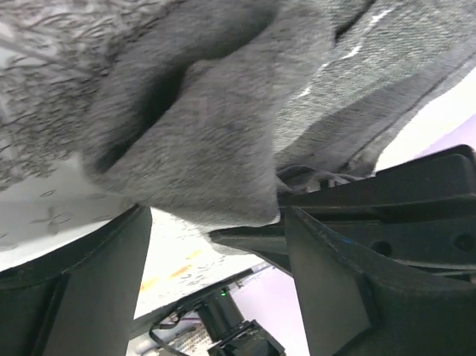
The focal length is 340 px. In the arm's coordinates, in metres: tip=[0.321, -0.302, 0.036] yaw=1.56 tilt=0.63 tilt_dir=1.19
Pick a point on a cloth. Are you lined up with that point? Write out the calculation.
Cloth: pixel (51, 32)
Spot straight below the gripper: (195, 183)
Error right in the picture ≈ -0.026 m
Error up in the picture ≈ 0.096 m
Picture right, in the arm's axes = (cos(yaw), sin(yaw)) = (cos(1.56), sin(1.56)) = (0.011, 1.000)
Picture up, in the arm's axes = (-sin(yaw), cos(yaw)) = (-1.000, 0.011)
Move = error right · picture right + error up · picture up = -0.026 · (0.011, 1.000) + 0.096 · (-1.000, 0.011) = (-0.096, -0.025) m
Target = tip + move = (0.321, -0.302) + (-0.096, -0.025) = (0.225, -0.327) m
Distance to move = √((-0.096)² + (-0.025)²) = 0.099 m
Lined up (within 0.02 m)? 0.099 ≥ 0.02, so no
